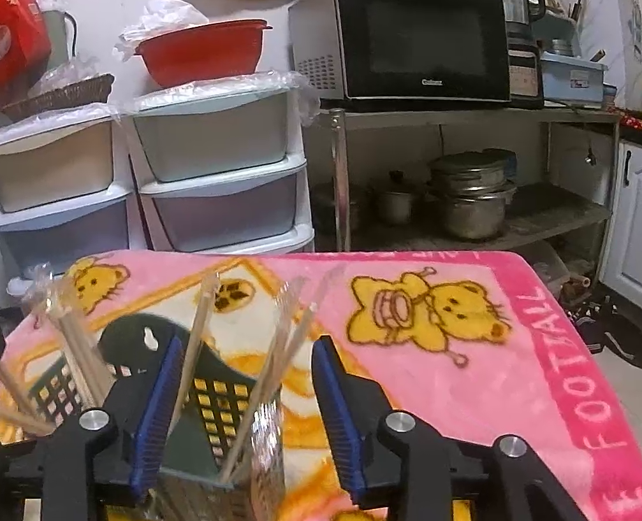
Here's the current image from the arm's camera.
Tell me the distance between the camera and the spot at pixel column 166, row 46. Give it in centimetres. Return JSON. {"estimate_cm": 62.5}
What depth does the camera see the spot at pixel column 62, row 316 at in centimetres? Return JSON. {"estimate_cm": 16.9}
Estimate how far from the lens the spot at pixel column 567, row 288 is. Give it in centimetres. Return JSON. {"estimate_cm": 112.5}
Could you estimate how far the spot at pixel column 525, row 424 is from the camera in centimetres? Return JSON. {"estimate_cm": 31.7}
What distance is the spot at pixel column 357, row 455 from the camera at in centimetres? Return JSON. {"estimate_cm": 7.8}
